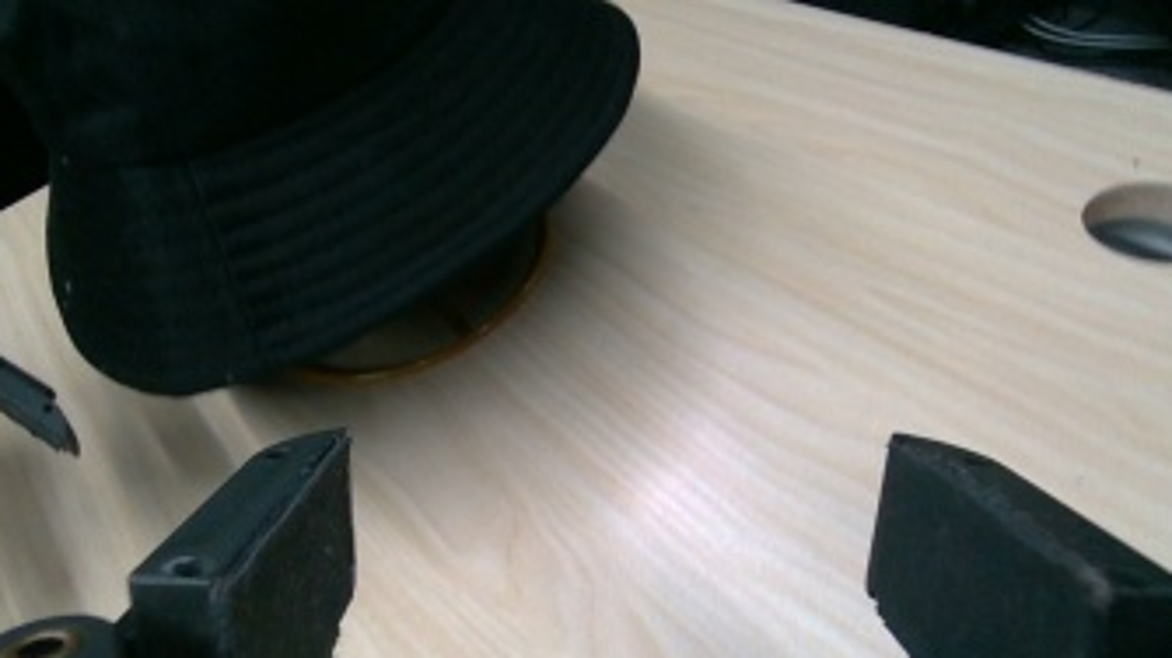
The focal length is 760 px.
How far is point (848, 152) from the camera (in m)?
0.366
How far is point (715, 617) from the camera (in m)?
0.241
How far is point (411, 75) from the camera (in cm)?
23.9
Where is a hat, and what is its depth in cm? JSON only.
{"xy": [313, 148], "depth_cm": 23.0}
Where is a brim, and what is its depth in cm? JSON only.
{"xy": [236, 253], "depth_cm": 23.3}
